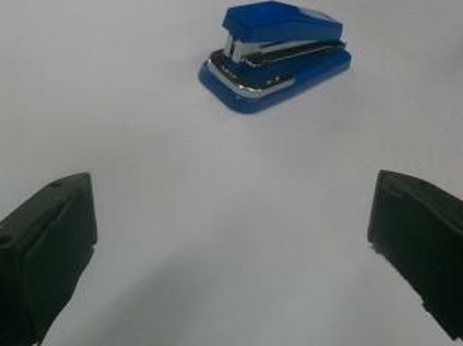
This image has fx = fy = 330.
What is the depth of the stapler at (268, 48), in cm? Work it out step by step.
Physical size ≈ 10.9 cm
Opposite edges: (200, 80), (331, 19)
Size in pixels = √((331 − 200)² + (80 − 19)²) = 145 px
Distance = focal length × physical size ÷ size in pixels = 330 × 10.9 ÷ 145 = 24.8 cm
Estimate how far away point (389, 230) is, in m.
0.084
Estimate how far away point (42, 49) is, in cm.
24.3
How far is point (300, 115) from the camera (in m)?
0.231
